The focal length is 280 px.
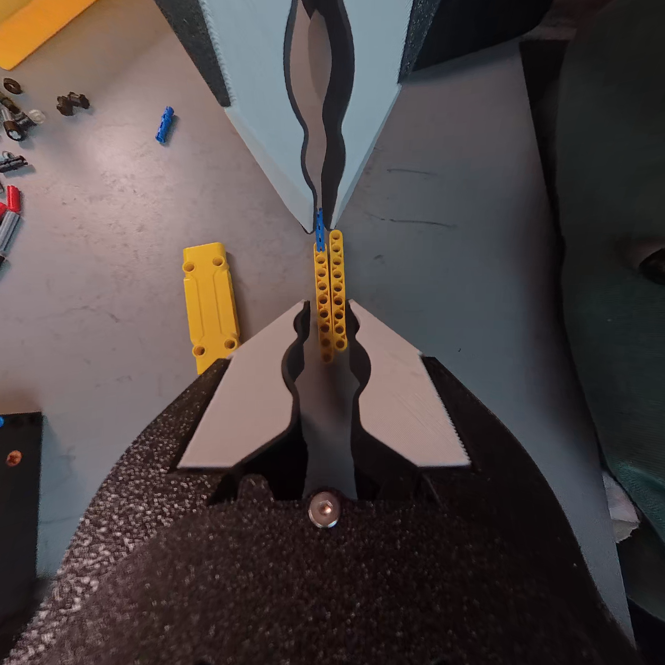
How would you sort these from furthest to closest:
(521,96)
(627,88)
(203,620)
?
(521,96) → (627,88) → (203,620)

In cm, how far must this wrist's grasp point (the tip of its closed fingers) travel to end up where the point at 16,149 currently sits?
22.4

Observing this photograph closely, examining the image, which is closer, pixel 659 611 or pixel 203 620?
pixel 203 620

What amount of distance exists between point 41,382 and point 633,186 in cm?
29.6

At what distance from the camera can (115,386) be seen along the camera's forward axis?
0.486 ft

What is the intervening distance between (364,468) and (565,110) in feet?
0.716

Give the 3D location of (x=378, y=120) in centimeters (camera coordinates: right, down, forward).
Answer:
(1.7, -8.1, 10.6)

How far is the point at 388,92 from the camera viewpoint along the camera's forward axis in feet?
0.327

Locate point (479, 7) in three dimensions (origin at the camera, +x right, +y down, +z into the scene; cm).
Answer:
(10.2, -22.5, 19.3)

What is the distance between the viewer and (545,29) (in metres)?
0.219

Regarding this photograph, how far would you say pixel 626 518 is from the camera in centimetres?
14.5

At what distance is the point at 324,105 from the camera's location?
4.36 inches

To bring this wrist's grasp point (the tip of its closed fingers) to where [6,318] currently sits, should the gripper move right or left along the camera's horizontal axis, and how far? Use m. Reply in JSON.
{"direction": "left", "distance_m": 0.179}

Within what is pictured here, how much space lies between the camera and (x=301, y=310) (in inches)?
4.87

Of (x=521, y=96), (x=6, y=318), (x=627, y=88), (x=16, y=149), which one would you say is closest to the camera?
(x=627, y=88)

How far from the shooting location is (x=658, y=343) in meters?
0.108

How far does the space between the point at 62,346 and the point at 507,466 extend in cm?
20.7

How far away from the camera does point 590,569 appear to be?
0.139 metres

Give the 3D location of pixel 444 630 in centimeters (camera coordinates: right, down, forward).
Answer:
(1.6, 4.2, 3.9)

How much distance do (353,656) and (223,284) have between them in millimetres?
150

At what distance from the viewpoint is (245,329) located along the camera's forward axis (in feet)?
0.519

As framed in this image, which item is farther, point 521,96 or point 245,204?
point 521,96

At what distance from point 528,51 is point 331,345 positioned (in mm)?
274

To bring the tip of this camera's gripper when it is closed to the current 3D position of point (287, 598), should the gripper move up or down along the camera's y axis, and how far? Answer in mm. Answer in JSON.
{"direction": "down", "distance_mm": 54}

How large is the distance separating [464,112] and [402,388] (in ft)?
0.716

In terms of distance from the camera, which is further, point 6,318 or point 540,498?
point 6,318

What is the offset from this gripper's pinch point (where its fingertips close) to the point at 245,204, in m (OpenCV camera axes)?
(-0.055, -0.066, 0.022)
